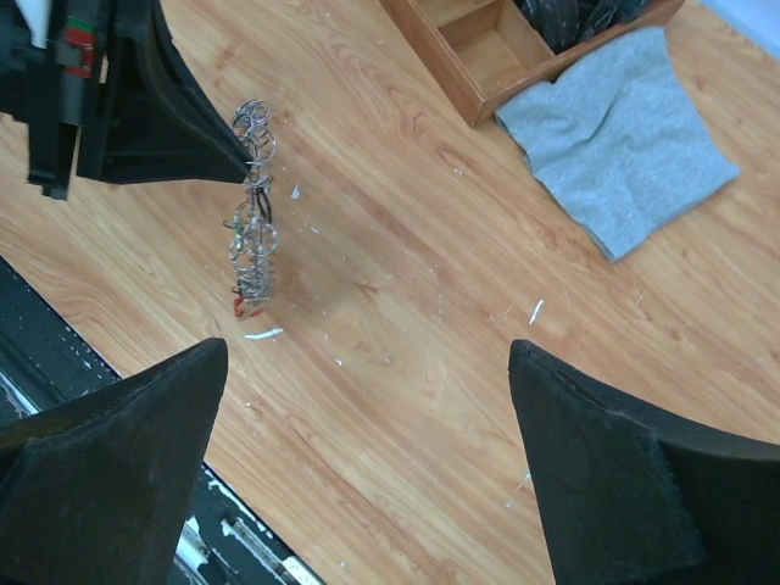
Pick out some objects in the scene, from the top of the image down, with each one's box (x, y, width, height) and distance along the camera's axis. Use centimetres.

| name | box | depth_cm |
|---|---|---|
| wooden box | [380, 0, 305, 127] | 49.6 |
| gray cloth | [496, 27, 244, 234] | 45.5 |

